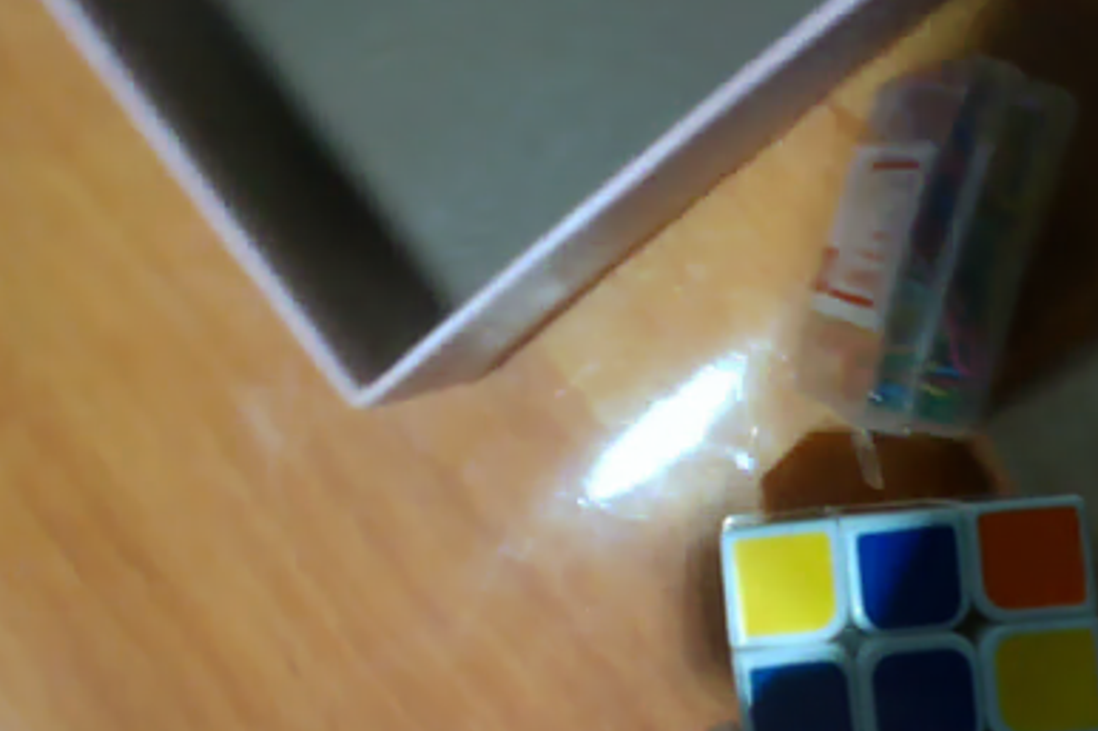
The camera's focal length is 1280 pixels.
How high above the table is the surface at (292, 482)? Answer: 0.0 inches.
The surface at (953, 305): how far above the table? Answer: 2.1 inches.
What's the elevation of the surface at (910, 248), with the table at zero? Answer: 2.1 inches.
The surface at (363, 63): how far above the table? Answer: 0.0 inches.
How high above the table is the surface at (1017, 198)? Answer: 2.0 inches.
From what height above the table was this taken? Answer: 11.4 inches.
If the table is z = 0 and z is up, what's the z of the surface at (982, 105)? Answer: 2.0 inches.
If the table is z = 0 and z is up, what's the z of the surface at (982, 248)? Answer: 2.0 inches.
